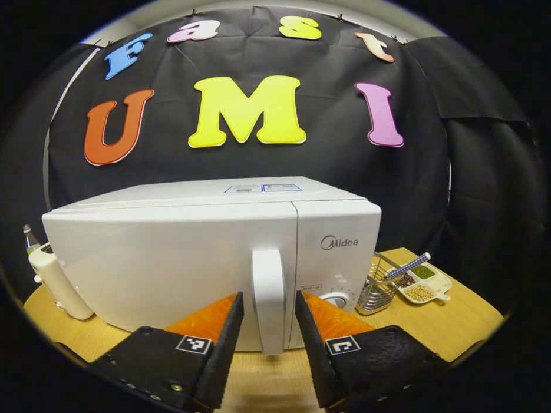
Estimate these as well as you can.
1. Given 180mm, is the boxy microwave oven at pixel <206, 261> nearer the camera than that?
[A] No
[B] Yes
B
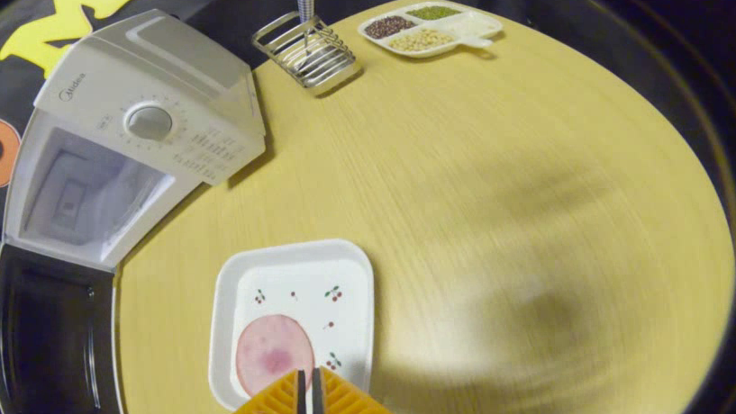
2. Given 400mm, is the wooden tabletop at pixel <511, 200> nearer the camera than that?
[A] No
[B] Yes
B
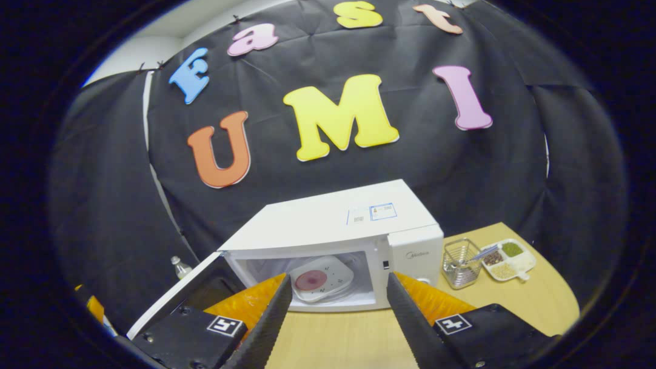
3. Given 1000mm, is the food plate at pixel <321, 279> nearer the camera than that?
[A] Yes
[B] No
A
